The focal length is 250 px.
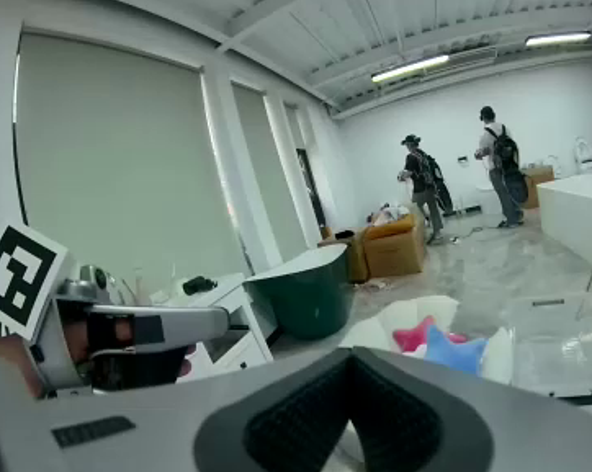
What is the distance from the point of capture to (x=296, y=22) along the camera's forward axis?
207.1 cm

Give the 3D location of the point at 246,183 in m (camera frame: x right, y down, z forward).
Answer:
(-0.446, -0.456, 2.190)

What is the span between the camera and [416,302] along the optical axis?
1302 millimetres

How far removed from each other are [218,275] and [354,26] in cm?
296.7

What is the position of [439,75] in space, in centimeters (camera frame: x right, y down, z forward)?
(230.8, -277.1, 326.3)

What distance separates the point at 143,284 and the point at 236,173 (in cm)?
116.6

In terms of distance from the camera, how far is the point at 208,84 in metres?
2.086

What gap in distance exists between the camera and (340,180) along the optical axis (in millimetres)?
4204

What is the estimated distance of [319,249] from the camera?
258.5 cm

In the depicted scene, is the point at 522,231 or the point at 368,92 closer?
the point at 522,231

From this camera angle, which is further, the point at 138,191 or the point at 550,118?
the point at 550,118

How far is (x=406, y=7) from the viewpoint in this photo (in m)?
1.909

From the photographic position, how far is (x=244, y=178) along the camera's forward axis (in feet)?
7.157

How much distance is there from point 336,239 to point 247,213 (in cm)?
98.8

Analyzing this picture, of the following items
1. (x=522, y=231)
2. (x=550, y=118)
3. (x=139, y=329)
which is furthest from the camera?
(x=550, y=118)

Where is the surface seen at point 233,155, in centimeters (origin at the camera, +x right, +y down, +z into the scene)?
(-56.3, -68.9, 213.1)

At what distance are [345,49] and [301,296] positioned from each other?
311.6 cm

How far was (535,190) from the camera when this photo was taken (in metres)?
2.713

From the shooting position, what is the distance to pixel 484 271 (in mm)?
1793

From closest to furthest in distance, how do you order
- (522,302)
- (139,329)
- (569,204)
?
(139,329)
(522,302)
(569,204)

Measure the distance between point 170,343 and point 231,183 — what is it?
2.165 meters

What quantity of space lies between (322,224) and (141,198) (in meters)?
2.753

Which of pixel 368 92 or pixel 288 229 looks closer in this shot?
pixel 288 229
